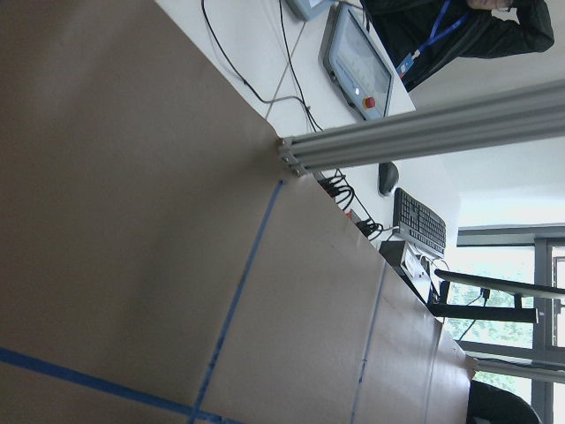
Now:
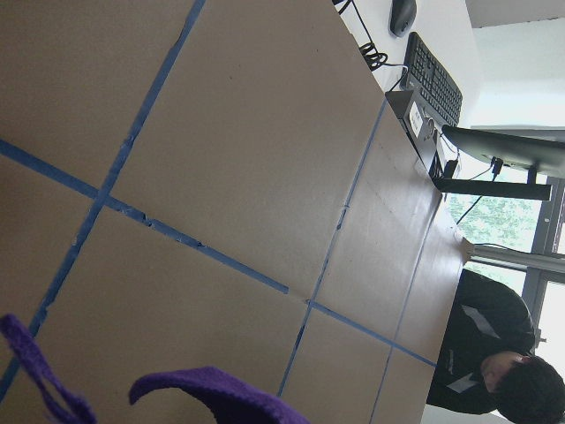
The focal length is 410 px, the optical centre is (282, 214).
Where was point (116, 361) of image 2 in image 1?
out of view
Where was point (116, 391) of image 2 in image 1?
out of view
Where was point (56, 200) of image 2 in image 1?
out of view
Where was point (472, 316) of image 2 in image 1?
out of view
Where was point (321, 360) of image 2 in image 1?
out of view
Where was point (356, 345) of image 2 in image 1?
out of view
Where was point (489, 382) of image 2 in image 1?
out of view
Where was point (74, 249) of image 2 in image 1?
out of view
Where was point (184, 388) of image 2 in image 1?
out of view
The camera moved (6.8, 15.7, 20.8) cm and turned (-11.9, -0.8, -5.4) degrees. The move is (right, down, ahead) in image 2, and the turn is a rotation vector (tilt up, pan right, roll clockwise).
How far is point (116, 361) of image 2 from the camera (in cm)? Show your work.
Same point in image 1: out of view, so can't triangulate
Estimated depth ≈ 40.1 cm
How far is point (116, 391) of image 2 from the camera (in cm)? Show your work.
Same point in image 1: out of view, so can't triangulate
Estimated depth ≈ 40.5 cm
